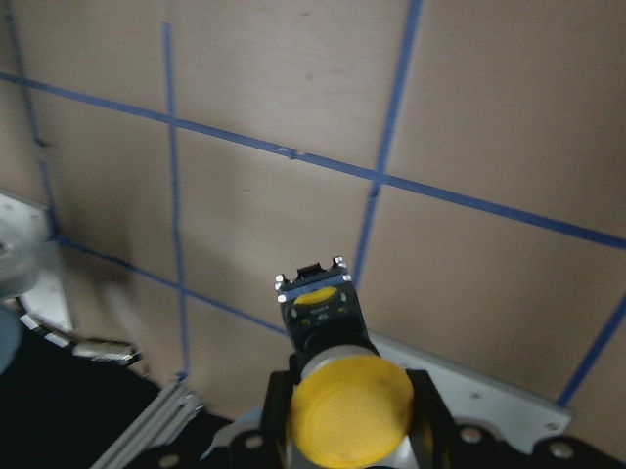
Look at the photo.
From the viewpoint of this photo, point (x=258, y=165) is 0.489 m away.
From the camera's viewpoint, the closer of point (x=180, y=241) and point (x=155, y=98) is point (x=155, y=98).
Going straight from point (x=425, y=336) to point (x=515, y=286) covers 0.118 m.
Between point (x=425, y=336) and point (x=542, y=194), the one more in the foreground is point (x=542, y=194).
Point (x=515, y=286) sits 0.429 m from the camera.
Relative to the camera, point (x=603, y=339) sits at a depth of 0.417 m.
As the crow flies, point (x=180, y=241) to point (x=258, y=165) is 0.184 m.
